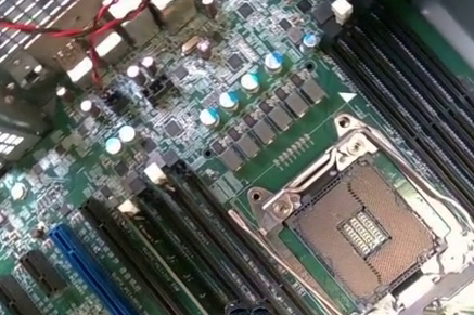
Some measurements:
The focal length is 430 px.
Planning a pinch grasp: is the bare CPU socket narrower than the 10 cm finger gap?
Answer: yes
Range to the bare CPU socket? Roughly is fine.
Answer: 21 cm
